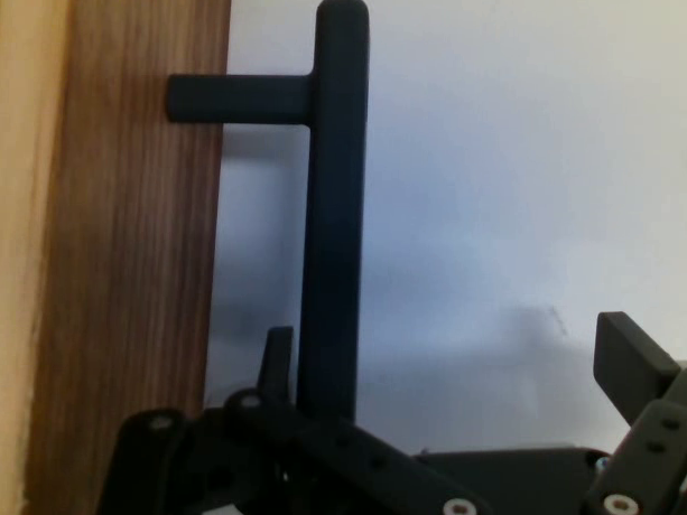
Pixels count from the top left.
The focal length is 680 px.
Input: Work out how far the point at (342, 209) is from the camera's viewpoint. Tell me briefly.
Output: In camera coordinates, the point at (342, 209) has a depth of 7.1 in.
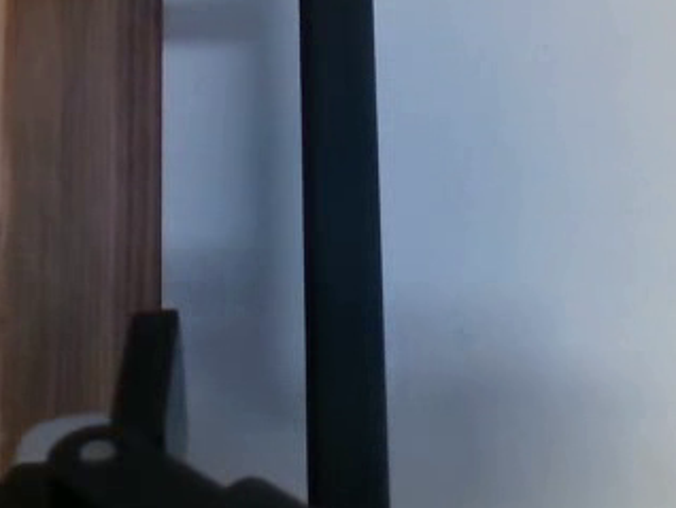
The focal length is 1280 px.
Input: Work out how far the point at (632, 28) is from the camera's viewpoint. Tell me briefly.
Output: In camera coordinates, the point at (632, 28) has a depth of 11.9 in.
